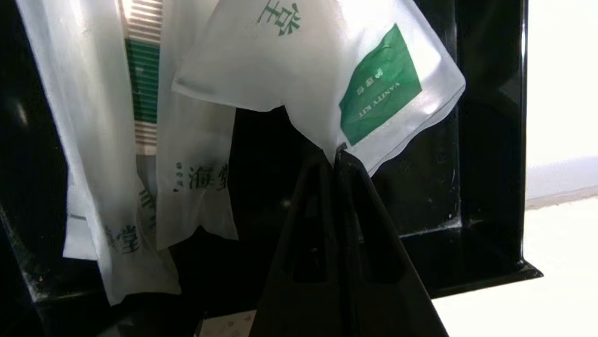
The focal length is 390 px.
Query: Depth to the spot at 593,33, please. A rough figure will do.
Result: Roughly 185 mm
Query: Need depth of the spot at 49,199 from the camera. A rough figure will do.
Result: Roughly 159 mm
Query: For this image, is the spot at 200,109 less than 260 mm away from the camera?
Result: Yes
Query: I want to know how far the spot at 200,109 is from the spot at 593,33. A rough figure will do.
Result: Roughly 187 mm
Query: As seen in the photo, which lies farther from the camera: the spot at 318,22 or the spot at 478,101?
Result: The spot at 478,101
